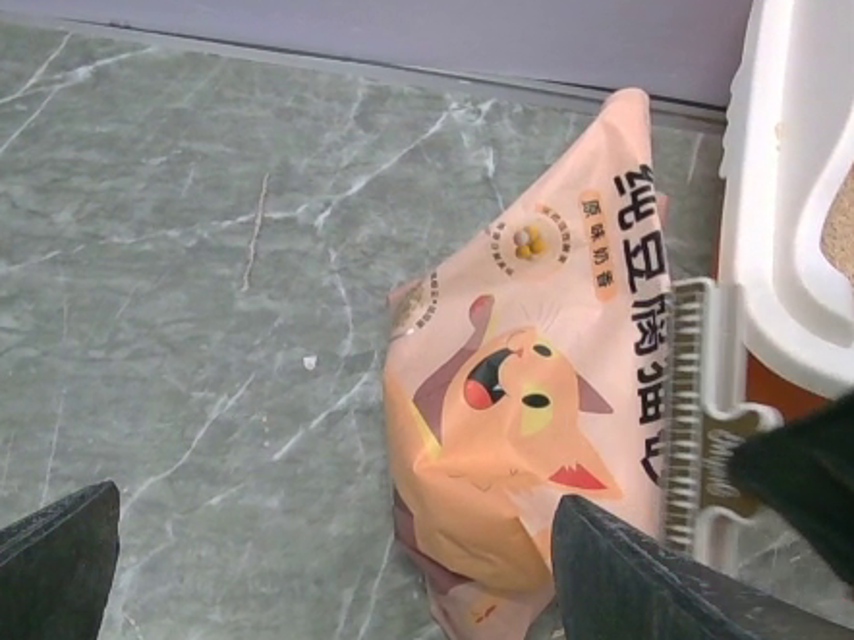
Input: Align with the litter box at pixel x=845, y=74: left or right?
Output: Right
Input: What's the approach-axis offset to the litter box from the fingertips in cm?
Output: 33.6 centimeters
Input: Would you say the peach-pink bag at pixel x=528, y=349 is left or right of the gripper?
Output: Right
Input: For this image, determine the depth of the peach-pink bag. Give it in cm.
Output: 36.1 centimeters
